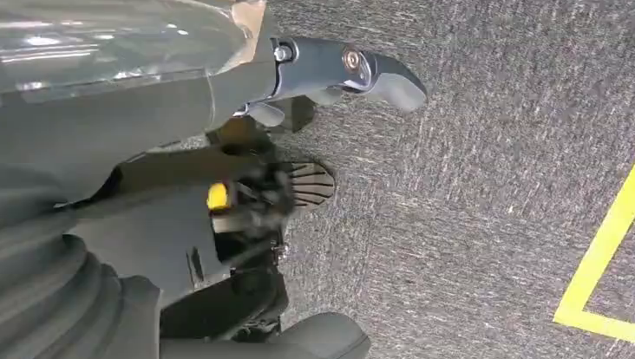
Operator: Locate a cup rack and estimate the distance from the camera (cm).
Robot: There isn't a cup rack in this view.
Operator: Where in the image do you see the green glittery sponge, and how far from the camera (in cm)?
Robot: I don't see the green glittery sponge anywhere in the frame.
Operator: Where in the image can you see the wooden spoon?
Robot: I'd need a view that shows the wooden spoon, and this one doesn't.
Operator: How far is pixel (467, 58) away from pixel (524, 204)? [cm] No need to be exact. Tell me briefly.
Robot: About 34 cm apart.
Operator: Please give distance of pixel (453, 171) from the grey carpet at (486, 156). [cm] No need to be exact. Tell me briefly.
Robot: Somewhere around 7 cm.
